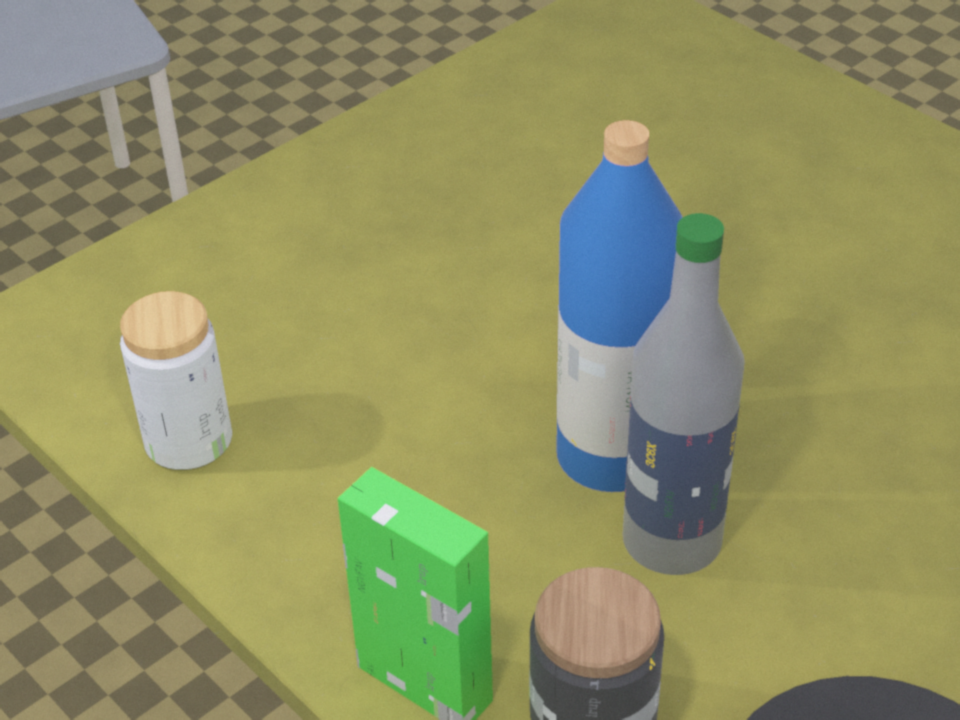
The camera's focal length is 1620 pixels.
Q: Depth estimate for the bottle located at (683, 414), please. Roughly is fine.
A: Looks like 1.10 m.
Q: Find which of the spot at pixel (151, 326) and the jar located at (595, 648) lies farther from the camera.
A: Probably the spot at pixel (151, 326).
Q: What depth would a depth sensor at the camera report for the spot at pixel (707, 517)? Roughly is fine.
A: Looks like 1.17 m.
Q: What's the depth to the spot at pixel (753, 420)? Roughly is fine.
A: I'd say 1.33 m.
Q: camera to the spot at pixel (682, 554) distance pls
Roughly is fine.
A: It's 1.20 m away.
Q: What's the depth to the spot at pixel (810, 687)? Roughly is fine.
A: 1.11 m.
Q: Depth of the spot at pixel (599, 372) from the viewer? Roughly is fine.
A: Its depth is about 1.19 m.
